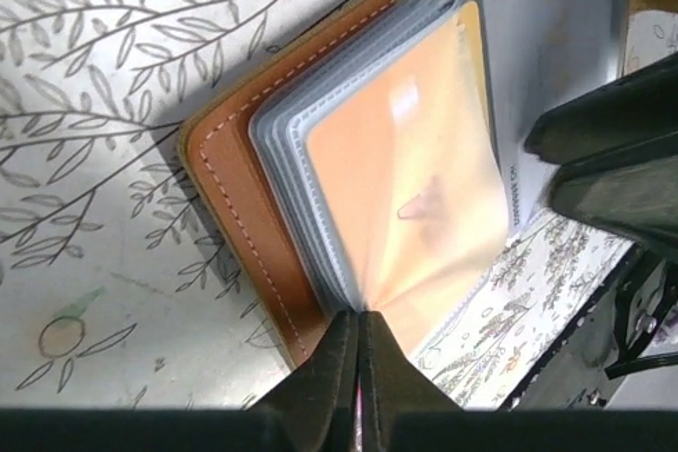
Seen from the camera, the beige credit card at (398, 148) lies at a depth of 13.0 cm.
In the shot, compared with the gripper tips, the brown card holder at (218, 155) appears higher.
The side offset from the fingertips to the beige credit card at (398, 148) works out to 0.8 cm to the right.
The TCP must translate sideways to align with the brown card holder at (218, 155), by 2.6 cm to the left.
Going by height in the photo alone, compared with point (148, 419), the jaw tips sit higher.
